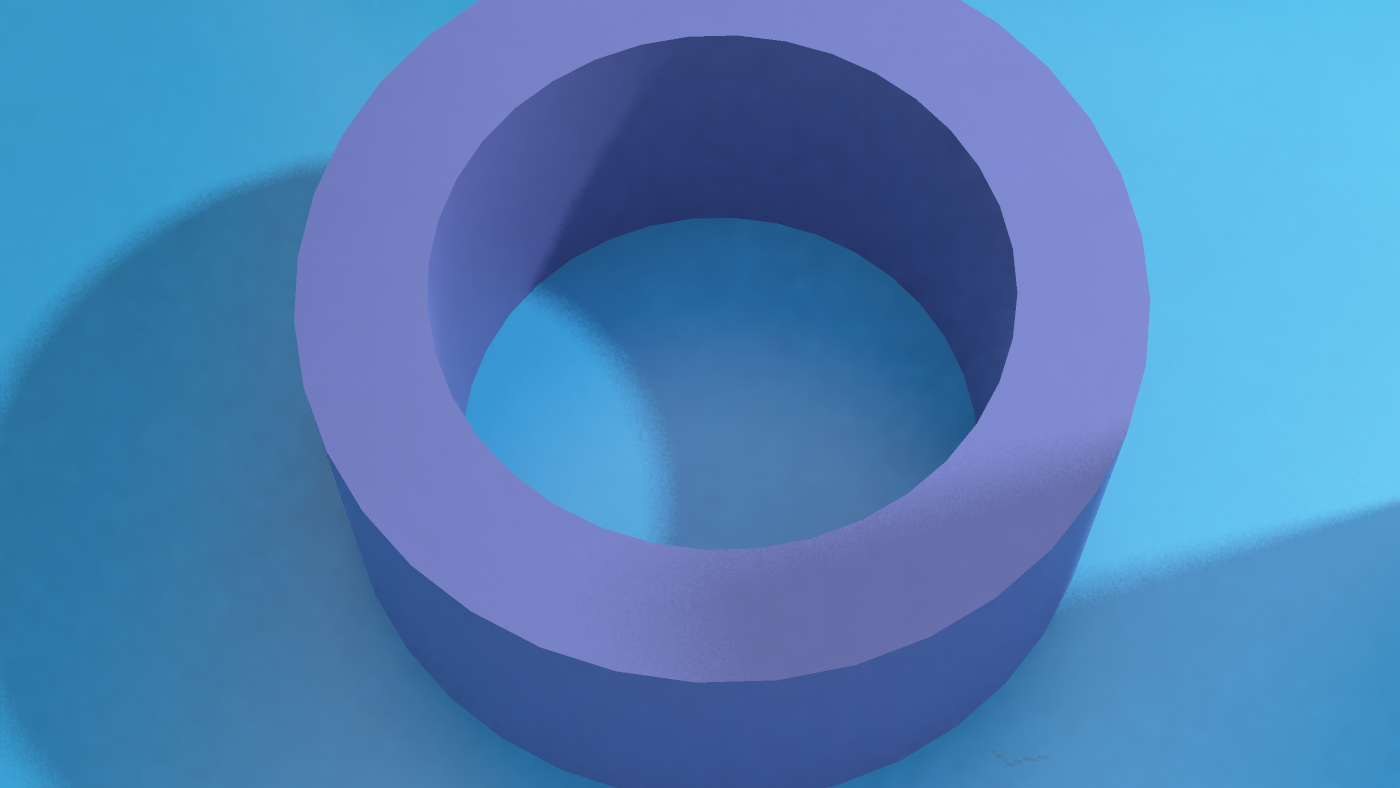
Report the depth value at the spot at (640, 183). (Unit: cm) Roughly 34.7 centimetres
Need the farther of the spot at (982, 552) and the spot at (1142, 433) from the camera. The spot at (1142, 433)
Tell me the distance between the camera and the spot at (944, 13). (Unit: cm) Roughly 31.8 centimetres
